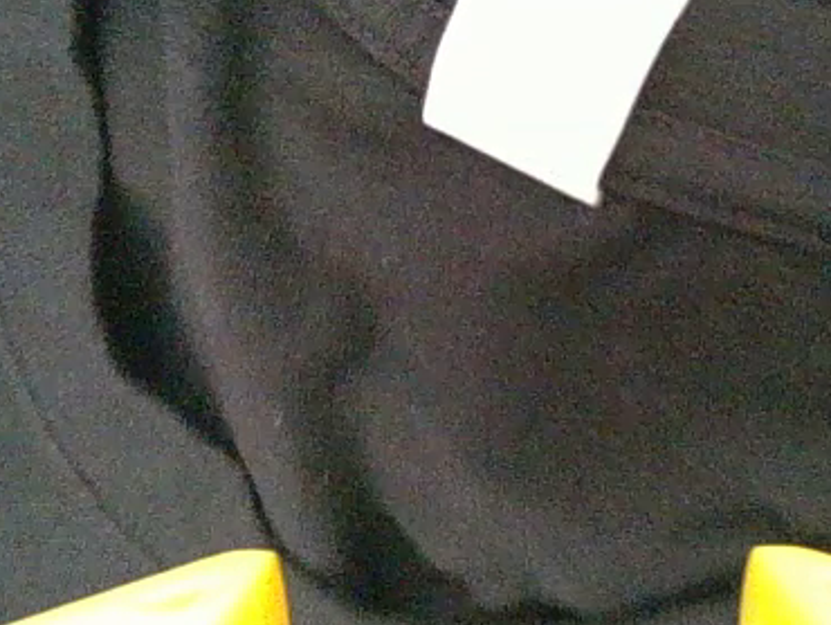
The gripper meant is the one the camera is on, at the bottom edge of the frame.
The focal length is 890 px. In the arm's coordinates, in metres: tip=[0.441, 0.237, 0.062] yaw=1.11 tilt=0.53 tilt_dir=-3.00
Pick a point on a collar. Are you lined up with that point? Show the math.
Collar: at (735, 169)
Where the gripper would land: (599, 485)
Error right in the picture ≈ 0.021 m
Error up in the picture ≈ 0.046 m
Picture right, in the arm's axes = (cos(yaw), sin(yaw)) = (cos(1.11), sin(1.11)) = (0.445, 0.896)
Picture up, in the arm's axes = (-sin(yaw), cos(yaw)) = (-0.896, 0.445)
Move = error right × picture right + error up × picture up = 0.021 × (0.445, 0.896) + 0.046 × (-0.896, 0.445) = (-0.032, 0.039) m
Goal = tip + move = (0.441, 0.237) + (-0.032, 0.039) = (0.409, 0.276) m
Distance to move = √((-0.032)² + 0.039²) = 0.050 m
Lined up (within 0.02 m)? 0.050 ≥ 0.02, so no
